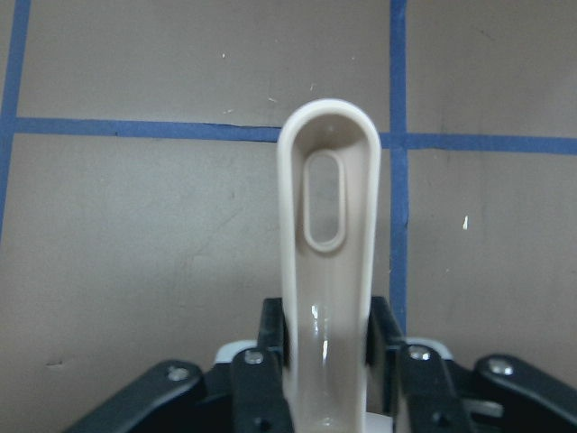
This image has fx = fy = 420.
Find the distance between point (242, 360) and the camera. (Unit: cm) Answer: Around 10.7 cm
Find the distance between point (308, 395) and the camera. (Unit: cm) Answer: Around 16.8 cm
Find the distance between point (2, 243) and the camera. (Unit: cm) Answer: Around 24.7 cm
